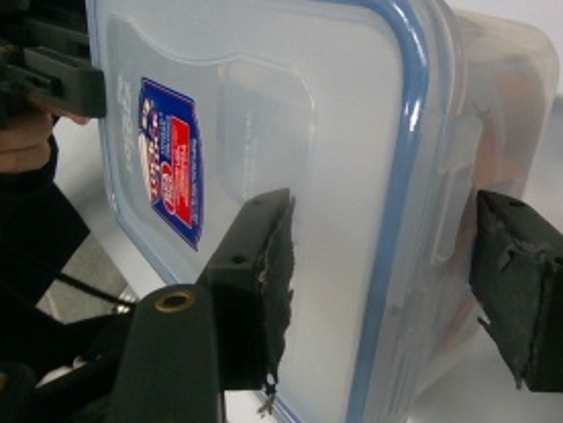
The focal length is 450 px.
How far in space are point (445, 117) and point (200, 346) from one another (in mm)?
49

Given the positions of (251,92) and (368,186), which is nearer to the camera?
(368,186)

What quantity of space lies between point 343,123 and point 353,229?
0.019m

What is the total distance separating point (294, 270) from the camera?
0.098 meters

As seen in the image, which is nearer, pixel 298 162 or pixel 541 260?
pixel 541 260

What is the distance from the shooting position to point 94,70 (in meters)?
0.214

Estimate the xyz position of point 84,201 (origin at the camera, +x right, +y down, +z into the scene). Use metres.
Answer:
(-0.176, -0.009, 0.426)

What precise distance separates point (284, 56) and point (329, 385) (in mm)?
68

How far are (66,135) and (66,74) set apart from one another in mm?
357

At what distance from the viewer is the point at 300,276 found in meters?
0.097

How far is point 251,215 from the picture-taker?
0.284 ft

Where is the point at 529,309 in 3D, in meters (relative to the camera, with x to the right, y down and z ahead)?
(0.041, 0.016, 0.070)

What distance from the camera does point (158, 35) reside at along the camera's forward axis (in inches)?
6.16

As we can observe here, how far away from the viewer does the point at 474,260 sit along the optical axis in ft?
0.311

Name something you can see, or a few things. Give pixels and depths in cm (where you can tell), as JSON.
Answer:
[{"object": "side latch", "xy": [451, 201]}, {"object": "lid", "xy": [315, 115], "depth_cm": 8.4}]

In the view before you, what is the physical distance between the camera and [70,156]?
0.500m

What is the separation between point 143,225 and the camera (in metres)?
0.210

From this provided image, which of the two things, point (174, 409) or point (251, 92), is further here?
point (251, 92)
